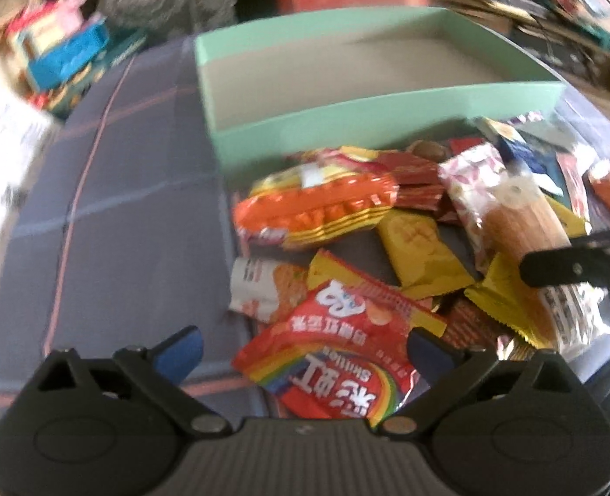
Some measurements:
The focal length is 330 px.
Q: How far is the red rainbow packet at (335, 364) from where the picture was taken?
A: Roughly 14 centimeters.
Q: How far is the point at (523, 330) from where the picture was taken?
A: Roughly 16 centimeters.
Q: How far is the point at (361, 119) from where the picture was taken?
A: Roughly 24 centimeters.
